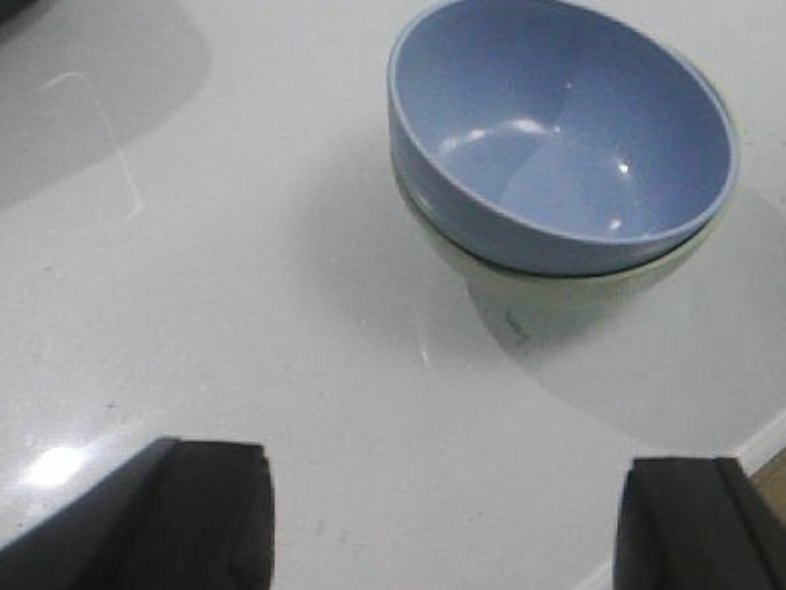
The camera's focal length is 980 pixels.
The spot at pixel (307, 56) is 0.0 centimeters above the work surface.
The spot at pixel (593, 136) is 2.3 centimeters above the work surface.
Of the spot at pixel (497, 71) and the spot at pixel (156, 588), the spot at pixel (156, 588) is higher.
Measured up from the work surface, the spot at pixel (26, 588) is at 26.8 centimeters.
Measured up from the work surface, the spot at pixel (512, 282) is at 5.7 centimeters.
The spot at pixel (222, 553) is 25.6 centimeters above the work surface.
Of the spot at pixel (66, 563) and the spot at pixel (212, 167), the spot at pixel (66, 563) is higher.
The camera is 34.9 centimeters above the work surface.
